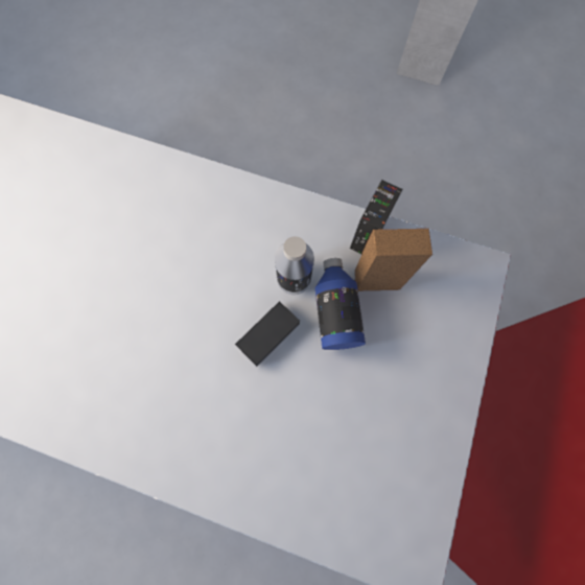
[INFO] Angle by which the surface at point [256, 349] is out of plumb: 90 deg
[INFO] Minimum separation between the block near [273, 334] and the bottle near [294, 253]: 2.2 cm
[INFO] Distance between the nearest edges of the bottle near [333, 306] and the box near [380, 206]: 3.8 cm
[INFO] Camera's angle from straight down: 17 deg
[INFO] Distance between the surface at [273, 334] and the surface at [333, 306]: 10.1 cm
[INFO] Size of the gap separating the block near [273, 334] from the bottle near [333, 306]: 2.8 cm
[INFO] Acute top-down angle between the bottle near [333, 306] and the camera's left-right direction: 85 deg
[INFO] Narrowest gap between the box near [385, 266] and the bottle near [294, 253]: 7.2 cm
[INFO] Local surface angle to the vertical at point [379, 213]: 90 deg
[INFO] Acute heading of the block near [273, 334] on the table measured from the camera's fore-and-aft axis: 43 deg
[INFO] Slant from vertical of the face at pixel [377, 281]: 0 deg
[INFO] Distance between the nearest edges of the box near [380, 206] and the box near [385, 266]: 2.2 cm
